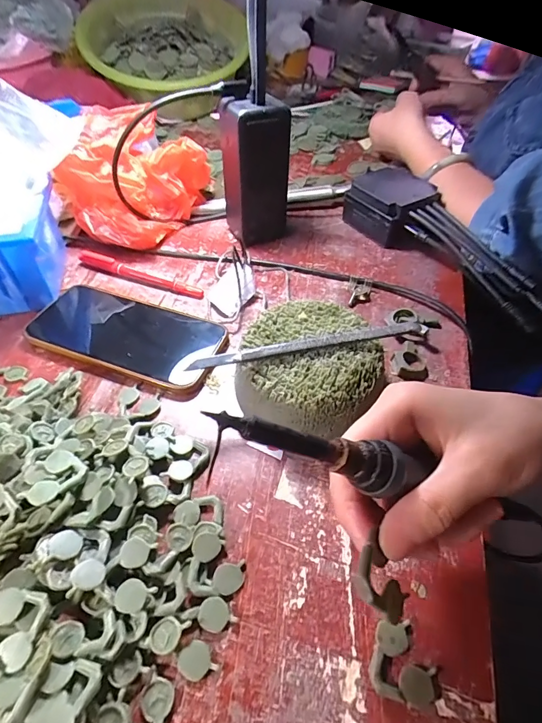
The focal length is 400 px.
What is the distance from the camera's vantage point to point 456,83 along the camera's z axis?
57.7 cm

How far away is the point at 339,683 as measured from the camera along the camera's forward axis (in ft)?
0.621

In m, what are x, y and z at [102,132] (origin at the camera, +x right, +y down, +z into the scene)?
(-0.171, -0.232, 0.402)

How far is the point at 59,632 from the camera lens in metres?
0.188

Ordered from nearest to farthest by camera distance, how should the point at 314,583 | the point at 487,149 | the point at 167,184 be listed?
the point at 314,583, the point at 167,184, the point at 487,149

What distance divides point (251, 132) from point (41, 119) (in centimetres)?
18.3

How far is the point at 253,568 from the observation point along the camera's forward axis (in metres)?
0.224

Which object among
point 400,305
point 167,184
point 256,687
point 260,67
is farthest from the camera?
point 167,184

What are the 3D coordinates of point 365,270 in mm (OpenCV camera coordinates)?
(99, -95, 413)

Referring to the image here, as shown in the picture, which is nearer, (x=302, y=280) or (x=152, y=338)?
(x=152, y=338)

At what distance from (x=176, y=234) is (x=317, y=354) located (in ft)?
0.887

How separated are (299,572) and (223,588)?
0.043m

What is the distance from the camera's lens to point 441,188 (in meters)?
0.449

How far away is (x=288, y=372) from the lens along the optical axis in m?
0.265

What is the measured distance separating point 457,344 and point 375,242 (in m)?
0.162

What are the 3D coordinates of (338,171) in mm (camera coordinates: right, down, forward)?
(95, -267, 558)

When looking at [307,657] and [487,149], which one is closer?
[307,657]

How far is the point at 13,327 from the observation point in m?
0.350

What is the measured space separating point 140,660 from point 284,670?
70 mm

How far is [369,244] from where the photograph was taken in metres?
0.444

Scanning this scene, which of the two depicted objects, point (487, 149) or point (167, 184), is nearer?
point (167, 184)

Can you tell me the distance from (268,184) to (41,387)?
0.936ft

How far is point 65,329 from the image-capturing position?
37.8 centimetres
